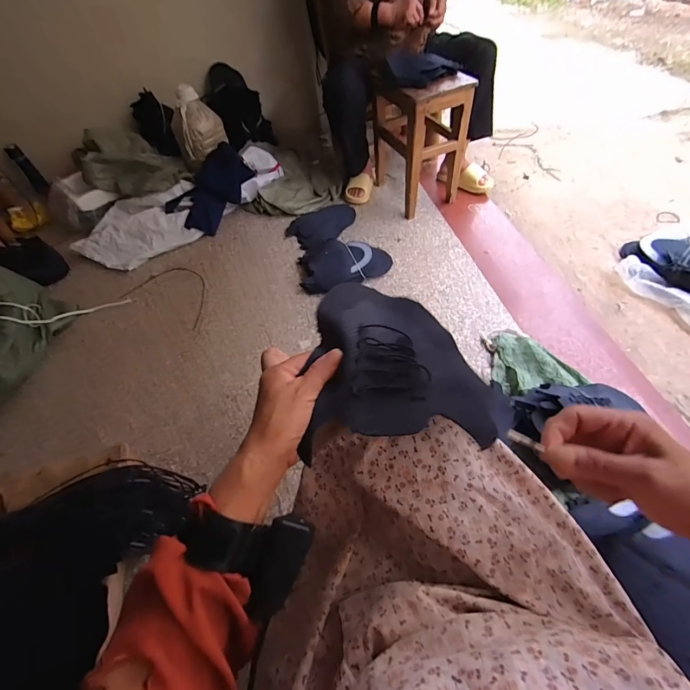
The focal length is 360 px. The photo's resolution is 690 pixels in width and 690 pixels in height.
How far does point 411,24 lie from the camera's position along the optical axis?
120.0 cm

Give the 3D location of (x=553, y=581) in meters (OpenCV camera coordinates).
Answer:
(0.177, 0.201, 0.306)

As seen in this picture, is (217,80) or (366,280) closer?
(366,280)

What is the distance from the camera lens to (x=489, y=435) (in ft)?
0.94

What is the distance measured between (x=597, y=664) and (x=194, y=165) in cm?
178.9

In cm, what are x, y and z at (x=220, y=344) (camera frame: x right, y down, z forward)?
(-38.8, -0.1, 112.2)

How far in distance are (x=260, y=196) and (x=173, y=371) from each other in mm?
796

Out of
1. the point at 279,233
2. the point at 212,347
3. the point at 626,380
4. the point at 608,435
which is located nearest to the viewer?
the point at 608,435

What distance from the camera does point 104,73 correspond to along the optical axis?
5.807 ft

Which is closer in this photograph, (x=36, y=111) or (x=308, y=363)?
(x=308, y=363)

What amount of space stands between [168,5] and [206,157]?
0.97 metres

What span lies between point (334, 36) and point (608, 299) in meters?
1.31

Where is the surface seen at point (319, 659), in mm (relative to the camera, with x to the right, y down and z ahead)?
(-22, 275, 314)

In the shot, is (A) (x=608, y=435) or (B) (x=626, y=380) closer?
(A) (x=608, y=435)

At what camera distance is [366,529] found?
1.253 feet

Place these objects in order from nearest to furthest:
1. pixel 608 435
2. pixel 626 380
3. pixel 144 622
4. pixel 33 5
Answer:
pixel 144 622, pixel 608 435, pixel 626 380, pixel 33 5

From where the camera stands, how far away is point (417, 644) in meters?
0.26

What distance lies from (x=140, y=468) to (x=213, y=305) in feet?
2.62

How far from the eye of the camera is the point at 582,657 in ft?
0.71

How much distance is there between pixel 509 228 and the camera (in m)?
1.34

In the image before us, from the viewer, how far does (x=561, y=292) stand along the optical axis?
1130 mm

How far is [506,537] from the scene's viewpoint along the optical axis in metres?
0.31

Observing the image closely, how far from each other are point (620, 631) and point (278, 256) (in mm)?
1292
